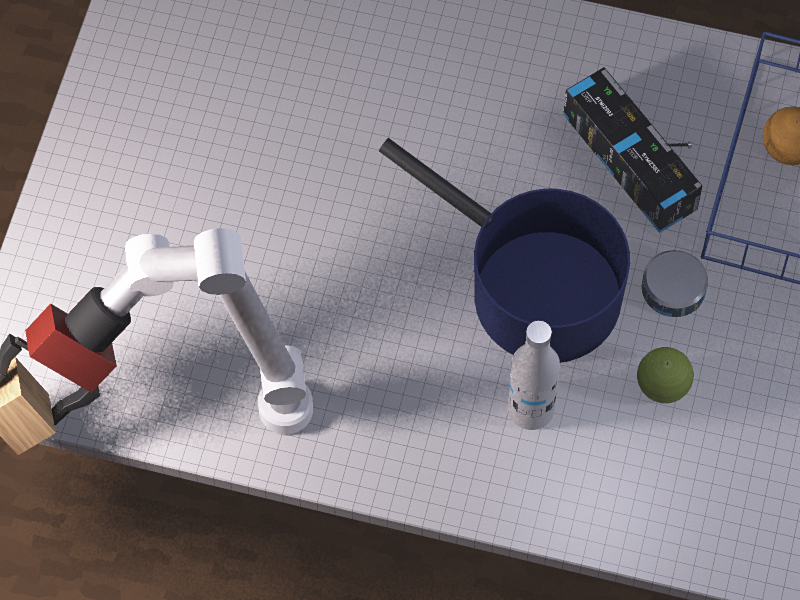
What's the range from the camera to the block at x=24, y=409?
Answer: 3.23 meters.
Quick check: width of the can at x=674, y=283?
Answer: 0.08 meters.
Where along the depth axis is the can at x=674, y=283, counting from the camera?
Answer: 3.45 meters.
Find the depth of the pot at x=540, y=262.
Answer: 3.50 meters.
